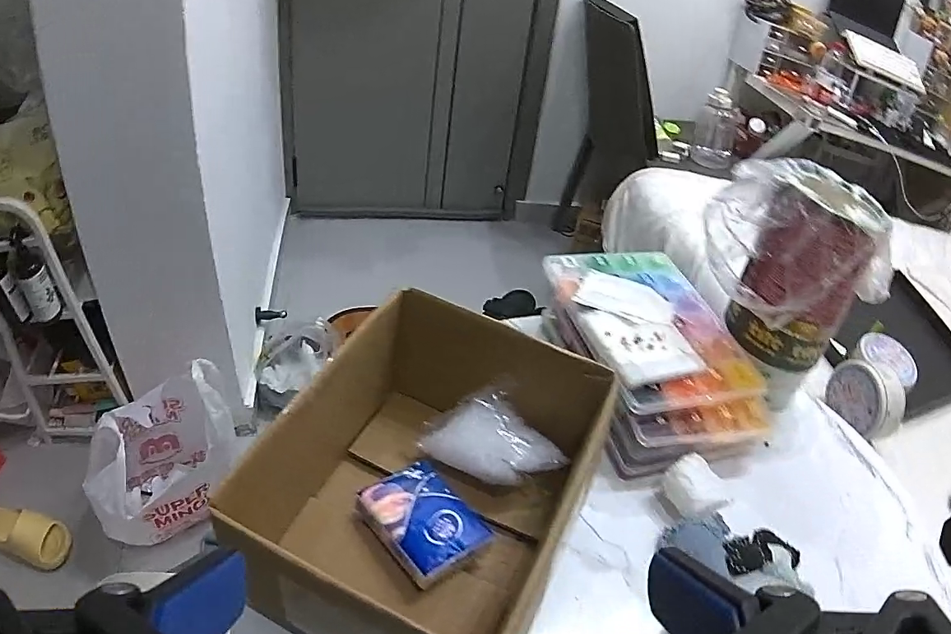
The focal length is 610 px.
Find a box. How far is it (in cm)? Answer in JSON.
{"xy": [322, 576], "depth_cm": 25.8}
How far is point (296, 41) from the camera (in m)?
1.51
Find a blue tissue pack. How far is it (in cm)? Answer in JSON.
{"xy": [417, 516], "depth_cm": 35.8}
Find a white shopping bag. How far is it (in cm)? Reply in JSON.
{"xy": [161, 449], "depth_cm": 98.4}
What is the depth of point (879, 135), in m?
1.36
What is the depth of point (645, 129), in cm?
139.8
